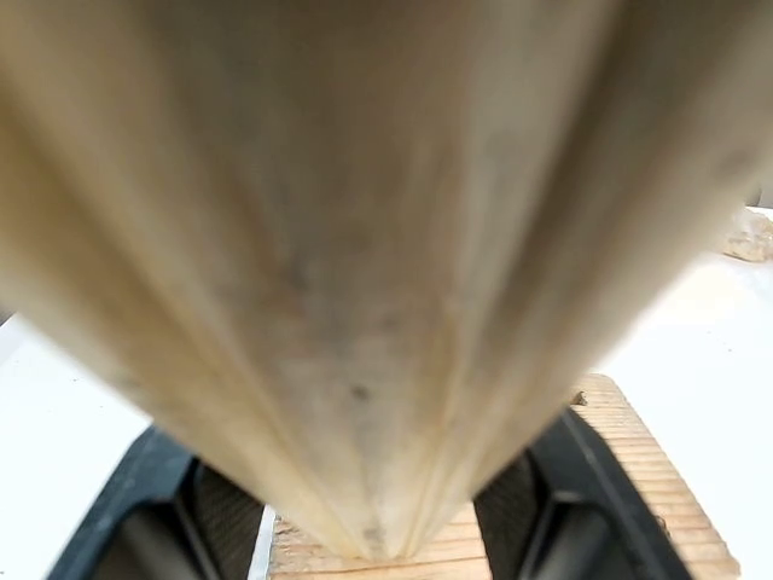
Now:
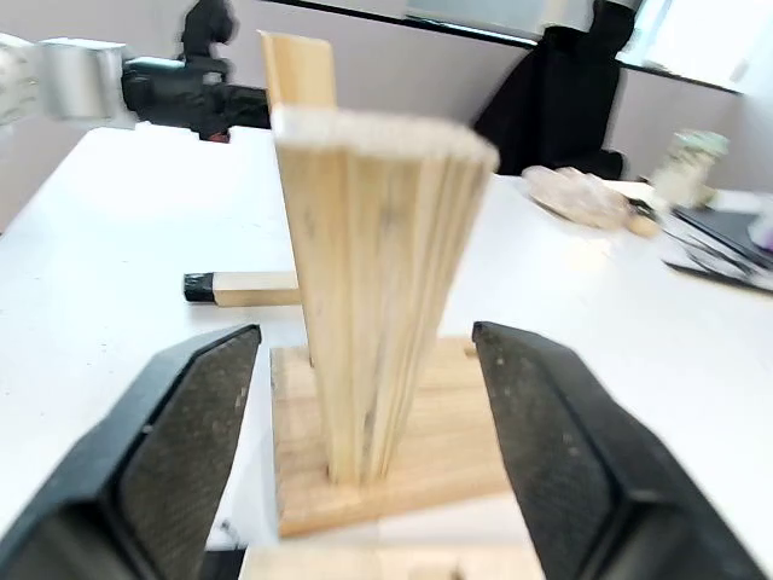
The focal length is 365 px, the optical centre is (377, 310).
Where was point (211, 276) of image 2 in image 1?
hidden
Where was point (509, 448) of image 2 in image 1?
on the gripper
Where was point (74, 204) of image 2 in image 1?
hidden
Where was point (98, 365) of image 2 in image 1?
hidden
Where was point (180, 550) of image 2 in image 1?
on the gripper
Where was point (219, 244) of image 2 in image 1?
hidden
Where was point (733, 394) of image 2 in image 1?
out of view
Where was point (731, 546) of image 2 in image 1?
on the gripper
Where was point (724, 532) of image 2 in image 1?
on the gripper
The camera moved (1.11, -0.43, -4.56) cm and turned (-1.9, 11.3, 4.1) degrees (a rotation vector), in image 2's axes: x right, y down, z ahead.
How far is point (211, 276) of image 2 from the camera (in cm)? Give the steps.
Same point in image 1: hidden, so can't triangulate
Depth by eye ~ 35.7 cm
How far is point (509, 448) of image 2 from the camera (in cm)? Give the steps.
Same point in image 1: it moves with the camera, so can't triangulate
Depth by eye ~ 8.4 cm
